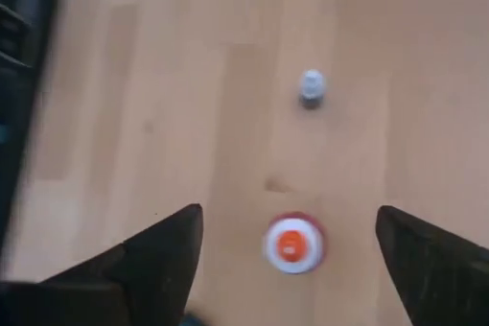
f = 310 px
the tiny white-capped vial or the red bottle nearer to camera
From the camera's viewpoint, the closer of the tiny white-capped vial and the red bottle is the red bottle.
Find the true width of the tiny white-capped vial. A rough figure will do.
To grasp the tiny white-capped vial, the gripper must open about 2 centimetres.
